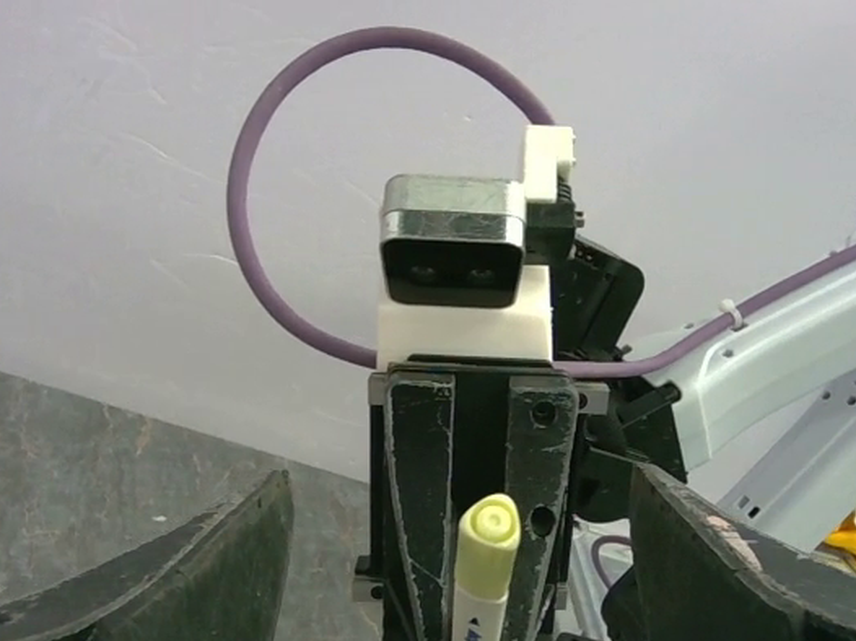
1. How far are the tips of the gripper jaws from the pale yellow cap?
1.4 cm
